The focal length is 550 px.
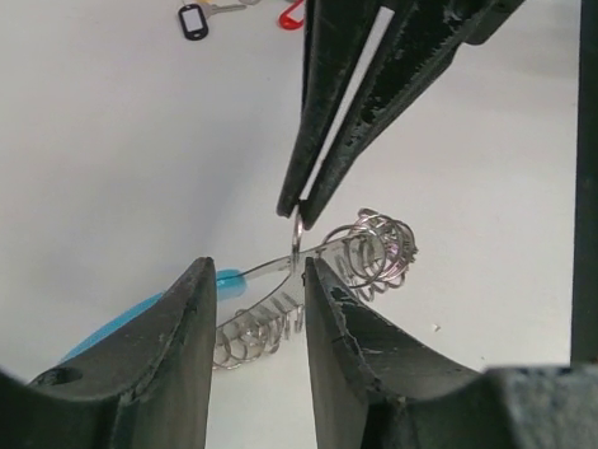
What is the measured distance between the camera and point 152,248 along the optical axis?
347 millimetres

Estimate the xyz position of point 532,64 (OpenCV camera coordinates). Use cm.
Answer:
(18.1, -12.5, 43.2)

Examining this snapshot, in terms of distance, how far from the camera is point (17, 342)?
12.32 inches

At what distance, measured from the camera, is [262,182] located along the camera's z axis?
14.75 inches

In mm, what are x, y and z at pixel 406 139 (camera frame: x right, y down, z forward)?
(76, -61, 392)

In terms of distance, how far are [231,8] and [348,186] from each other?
0.228 metres

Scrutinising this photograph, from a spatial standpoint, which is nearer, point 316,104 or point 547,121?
point 316,104

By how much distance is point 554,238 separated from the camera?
34.2 centimetres

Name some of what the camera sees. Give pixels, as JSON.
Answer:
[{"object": "keyring", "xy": [375, 248]}]

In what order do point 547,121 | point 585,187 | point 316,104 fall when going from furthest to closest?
point 547,121, point 585,187, point 316,104

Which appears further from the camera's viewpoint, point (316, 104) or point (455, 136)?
point (455, 136)

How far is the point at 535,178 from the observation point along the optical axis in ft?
1.211

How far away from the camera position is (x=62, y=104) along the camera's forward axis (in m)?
0.427

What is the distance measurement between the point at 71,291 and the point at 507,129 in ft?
1.030

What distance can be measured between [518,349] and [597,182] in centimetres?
14.4

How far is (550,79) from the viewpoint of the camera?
42.2cm

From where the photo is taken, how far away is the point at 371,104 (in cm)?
14.0

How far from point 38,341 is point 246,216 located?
146 millimetres
